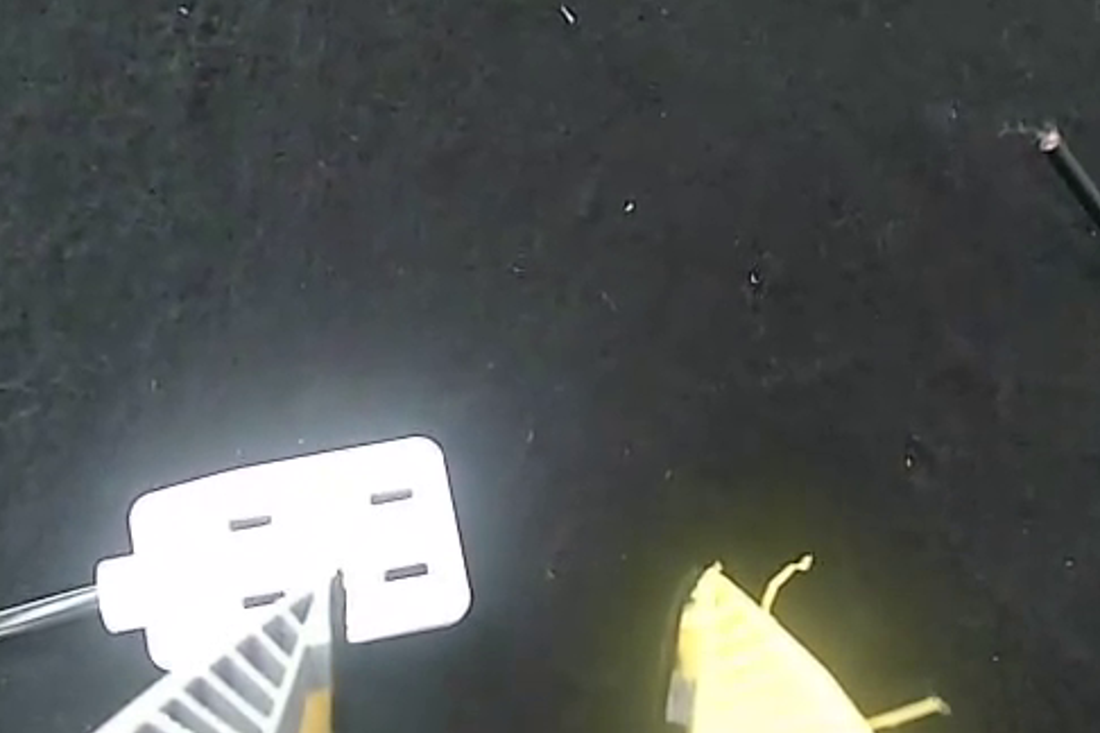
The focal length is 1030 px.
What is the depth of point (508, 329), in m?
0.194
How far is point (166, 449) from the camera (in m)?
0.182
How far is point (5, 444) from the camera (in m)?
0.180
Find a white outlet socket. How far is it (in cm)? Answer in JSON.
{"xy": [302, 548], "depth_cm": 16.2}
